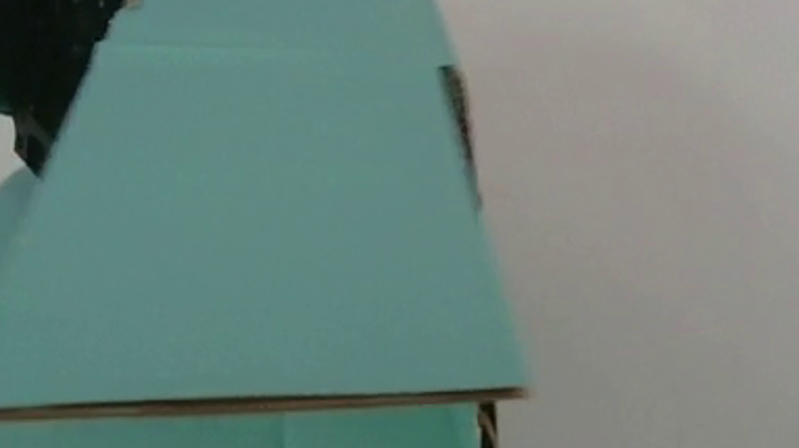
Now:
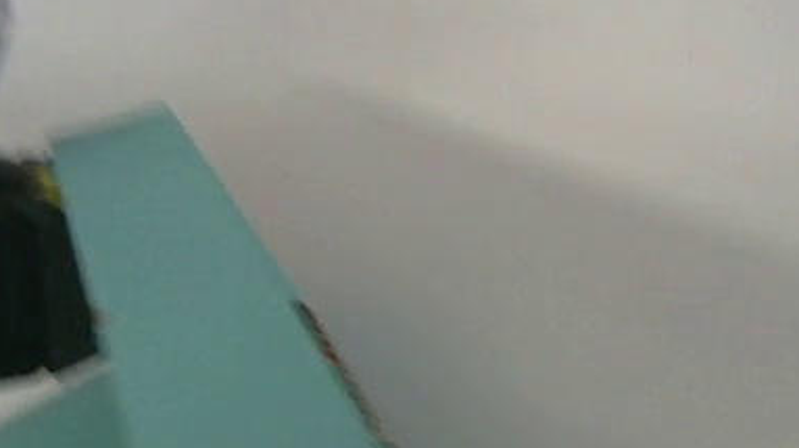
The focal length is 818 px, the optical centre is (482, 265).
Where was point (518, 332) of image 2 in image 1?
[599, 388]
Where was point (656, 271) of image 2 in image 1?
[751, 369]
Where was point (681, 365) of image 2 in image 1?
out of view
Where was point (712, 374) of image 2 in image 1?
out of view
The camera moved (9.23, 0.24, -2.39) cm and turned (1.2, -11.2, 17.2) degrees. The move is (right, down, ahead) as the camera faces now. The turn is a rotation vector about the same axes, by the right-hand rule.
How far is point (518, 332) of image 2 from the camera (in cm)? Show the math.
In image 1: (599, 388)
Lens distortion: small
With the camera's turn undone = (599, 388) rotated by (-1.2, 11.2, -17.2) degrees = (804, 345)
Disparity in x = 804 − 518 = 286 px
Pixels from centre = 804 − 482 = 322 px
Depth = (focal length × move right − pixels from centre × move ahead) / disparity = (818 × 9.23 − 322 × (-2.39)) / 286 = (7550.14 − (-769.58)) / 286 = 8319.72 / 286 = 29.1 cm
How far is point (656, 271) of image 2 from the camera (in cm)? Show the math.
In image 1: (751, 369)
Lens distortion: small
With the camera's turn undone = (751, 369) rotated by (-1.2, 11.2, -17.2) degrees = (966, 279)
Disparity in x = 966 − 656 = 310 px
Pixels from centre = 966 − 482 = 484 px
Depth = (focal length × move right − pixels from centre × move ahead) / disparity = (818 × 9.23 − 484 × (-2.39)) / 310 = (7550.14 − (-1156.76)) / 310 = 8706.9 / 310 = 28.1 cm
